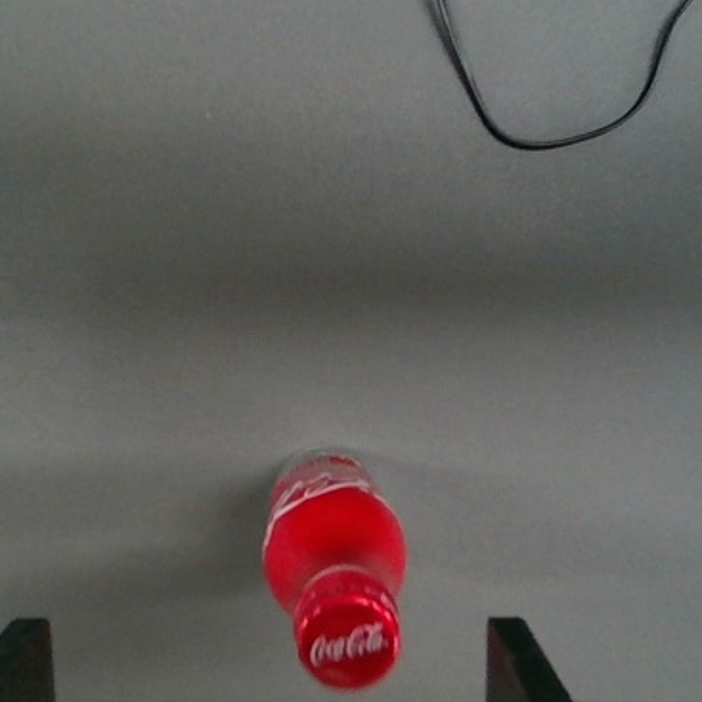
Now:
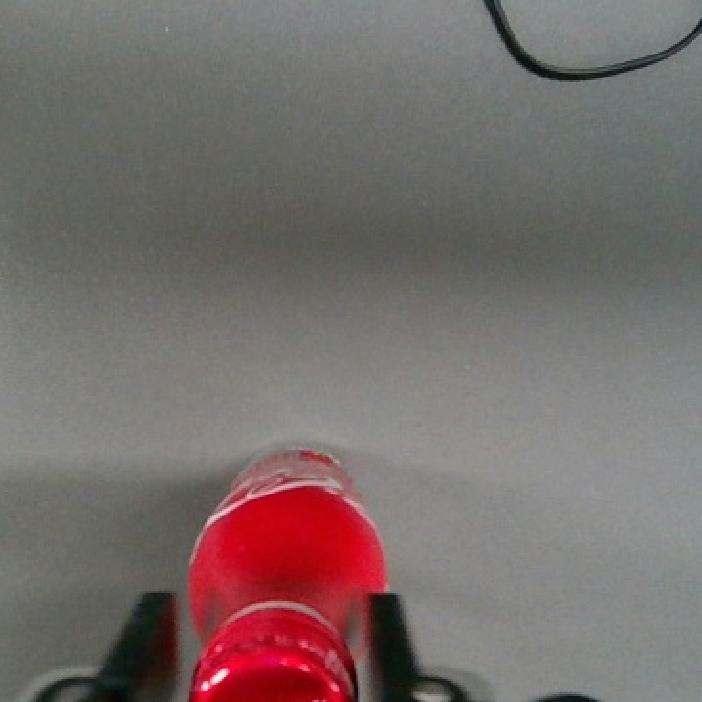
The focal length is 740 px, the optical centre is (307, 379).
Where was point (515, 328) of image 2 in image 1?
[494, 350]
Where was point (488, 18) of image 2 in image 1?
[468, 99]
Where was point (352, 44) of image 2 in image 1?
[359, 124]
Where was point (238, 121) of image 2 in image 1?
[267, 188]
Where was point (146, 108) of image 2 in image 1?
[192, 179]
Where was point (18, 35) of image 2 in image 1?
[85, 121]
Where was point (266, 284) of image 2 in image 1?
[294, 320]
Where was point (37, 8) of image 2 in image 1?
[100, 99]
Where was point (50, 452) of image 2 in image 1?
[124, 460]
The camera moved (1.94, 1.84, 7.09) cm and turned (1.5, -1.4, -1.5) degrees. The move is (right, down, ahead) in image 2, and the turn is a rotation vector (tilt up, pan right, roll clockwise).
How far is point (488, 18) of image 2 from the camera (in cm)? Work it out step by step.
Match in image 1: (468, 99)
Lens distortion: small
With the camera's turn undone = (468, 99) rotated by (-1.5, 1.4, 1.5) degrees = (492, 124)
Parallax in y = 124 - 18 = 106 px
Pixels from centre = 124 - 379 = -255 px
Depth = (focal length * move down - pixels from centre * move ahead) / parallax = (740 * 1.84 - (-255) * 7.09) / 106 = (1361.6 - (-1807.95)) / 106 = 3169.55 / 106 = 29.9 cm
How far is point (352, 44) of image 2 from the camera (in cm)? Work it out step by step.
Match in image 1: (359, 124)
Lens distortion: small
With the camera's turn undone = (359, 124) rotated by (-1.5, 1.4, 1.5) degrees = (383, 147)
Parallax in y = 147 - 44 = 103 px
Pixels from centre = 147 - 379 = -232 px
Depth = (focal length * move down - pixels from centre * move ahead) / parallax = (740 * 1.84 - (-232) * 7.09) / 103 = (1361.6 - (-1644.88)) / 103 = 3006.48 / 103 = 29.2 cm
